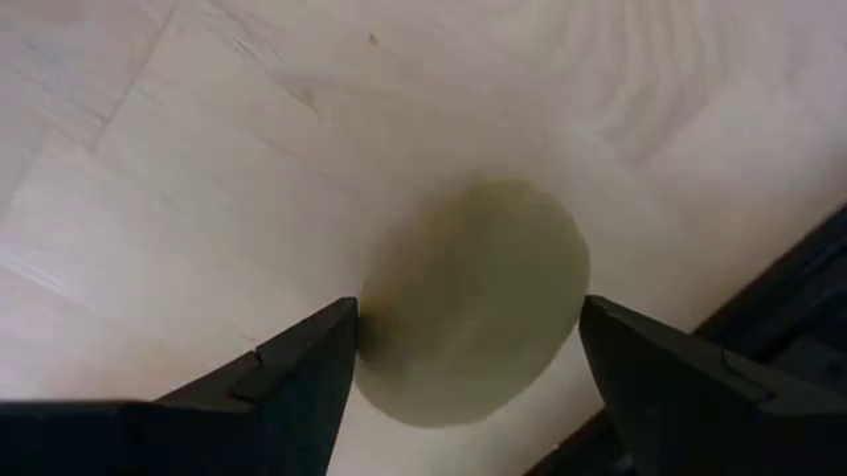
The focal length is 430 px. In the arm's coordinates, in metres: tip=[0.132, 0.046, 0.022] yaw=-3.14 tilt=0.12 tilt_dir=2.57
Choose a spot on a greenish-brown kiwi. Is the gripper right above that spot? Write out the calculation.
Greenish-brown kiwi: at (478, 304)
Spot straight below the gripper: (467, 312)
Offset right in the image ≈ 0.004 m
Offset up in the image ≈ 0.001 m
Image right, in the arm's axes = (cos(yaw), sin(yaw)) = (cos(-3.14), sin(-3.14)) = (-1.000, -0.002)
Image up, in the arm's axes = (-sin(yaw), cos(yaw)) = (0.002, -1.000)
Move = offset right × image right + offset up × image up = 0.004 × (-1.000, -0.002) + 0.001 × (0.002, -1.000) = (-0.004, -0.001) m
New position = tip + move = (0.132, 0.046) + (-0.004, -0.001) = (0.128, 0.045) m
Distance to move = √((-0.004)² + (-0.001)²) = 0.004 m
Lined up (within 0.02 m)? 0.004 < 0.02, so yes
